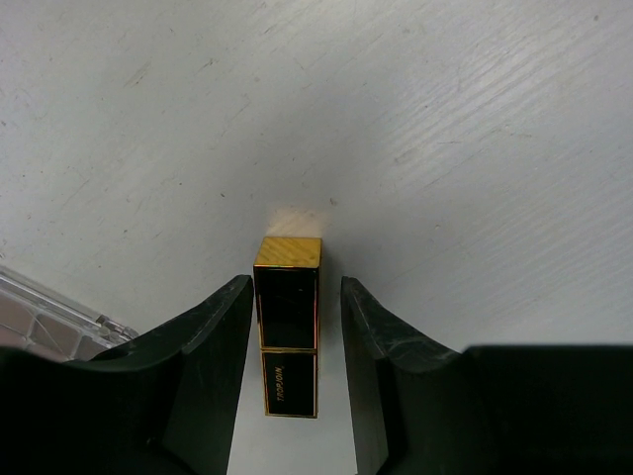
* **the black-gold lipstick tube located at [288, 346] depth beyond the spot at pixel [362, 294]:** 1.1 inches
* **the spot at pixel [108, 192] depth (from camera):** 5.9 inches
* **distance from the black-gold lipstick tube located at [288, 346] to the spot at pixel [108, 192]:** 3.6 inches
